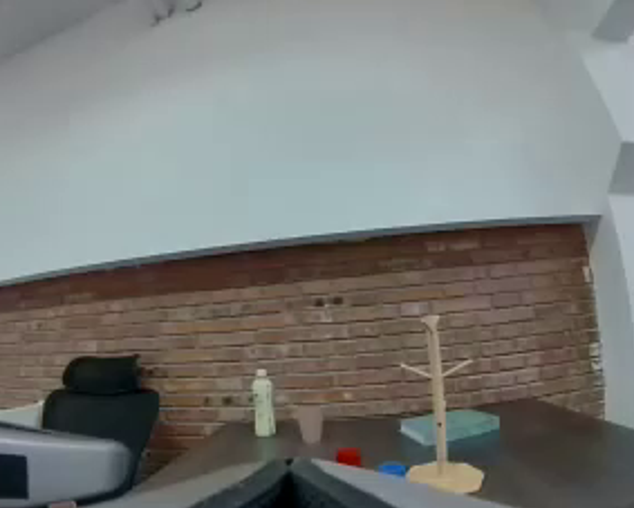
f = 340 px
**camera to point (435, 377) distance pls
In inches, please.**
24.7 in

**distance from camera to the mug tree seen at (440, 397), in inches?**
24.2 in

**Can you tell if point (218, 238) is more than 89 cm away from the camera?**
yes

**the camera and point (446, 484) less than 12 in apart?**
no

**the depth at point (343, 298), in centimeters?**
126.9 cm

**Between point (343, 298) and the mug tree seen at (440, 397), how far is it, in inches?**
26.7 in

